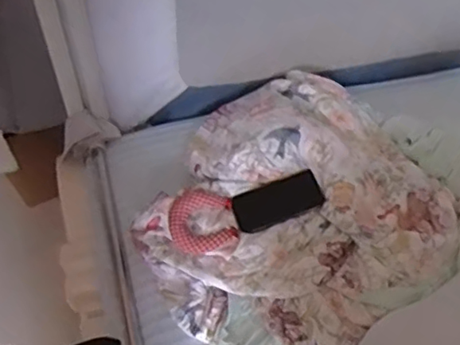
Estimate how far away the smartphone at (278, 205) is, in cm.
100.3
